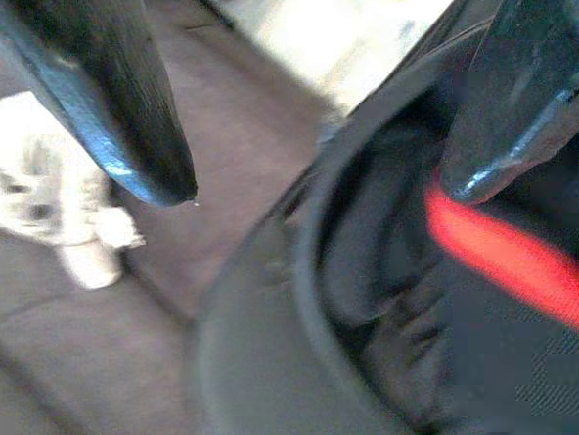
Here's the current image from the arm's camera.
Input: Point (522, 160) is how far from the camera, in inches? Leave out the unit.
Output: 2.9
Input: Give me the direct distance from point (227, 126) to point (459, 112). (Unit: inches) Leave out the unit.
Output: 22.1
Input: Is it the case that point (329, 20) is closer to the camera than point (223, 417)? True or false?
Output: False
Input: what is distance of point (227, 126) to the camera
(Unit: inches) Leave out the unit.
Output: 24.5
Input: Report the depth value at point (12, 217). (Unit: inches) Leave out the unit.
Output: 27.8
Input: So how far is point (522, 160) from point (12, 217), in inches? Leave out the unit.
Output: 32.6
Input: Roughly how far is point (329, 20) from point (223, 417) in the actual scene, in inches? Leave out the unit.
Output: 31.3
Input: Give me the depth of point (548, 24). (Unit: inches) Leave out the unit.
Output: 2.3
